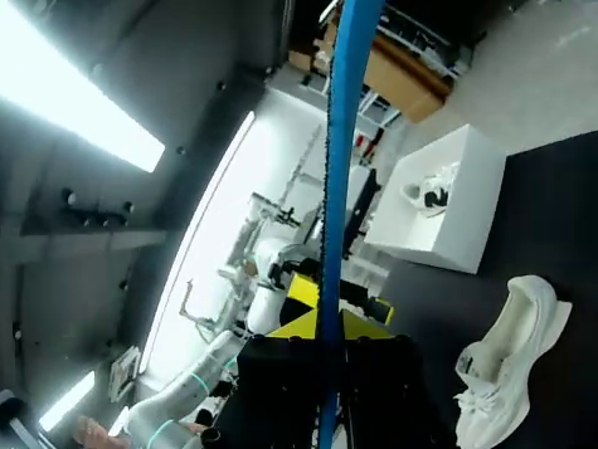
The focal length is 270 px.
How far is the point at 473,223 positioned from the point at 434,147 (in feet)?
0.85

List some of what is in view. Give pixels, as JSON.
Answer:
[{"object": "insole", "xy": [349, 108]}]

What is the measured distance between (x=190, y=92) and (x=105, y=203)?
222.1 centimetres

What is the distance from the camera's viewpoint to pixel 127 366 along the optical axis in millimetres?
3925

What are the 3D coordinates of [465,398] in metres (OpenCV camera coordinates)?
(0.229, 0.258, 0.268)

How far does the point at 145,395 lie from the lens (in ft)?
15.54

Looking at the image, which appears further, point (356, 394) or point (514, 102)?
point (514, 102)

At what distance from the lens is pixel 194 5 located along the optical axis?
2.33 meters

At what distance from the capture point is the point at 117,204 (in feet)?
10.77

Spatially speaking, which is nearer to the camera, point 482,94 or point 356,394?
point 356,394

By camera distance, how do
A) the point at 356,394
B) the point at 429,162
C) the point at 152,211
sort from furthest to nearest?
the point at 152,211 > the point at 429,162 > the point at 356,394

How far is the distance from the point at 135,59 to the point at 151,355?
565.7 centimetres

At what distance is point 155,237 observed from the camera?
4.43 m

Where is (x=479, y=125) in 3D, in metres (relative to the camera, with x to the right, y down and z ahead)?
(1.601, -0.903, 1.882)

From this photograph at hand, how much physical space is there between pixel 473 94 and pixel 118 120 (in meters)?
3.23

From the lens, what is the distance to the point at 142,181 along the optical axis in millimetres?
3781

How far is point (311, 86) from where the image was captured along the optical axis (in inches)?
194.25

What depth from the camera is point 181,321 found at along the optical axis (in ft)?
16.12
